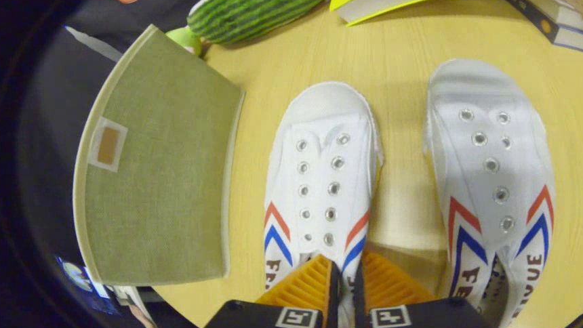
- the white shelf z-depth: Not in this picture.
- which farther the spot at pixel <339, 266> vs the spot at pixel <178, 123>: The spot at pixel <178, 123>.
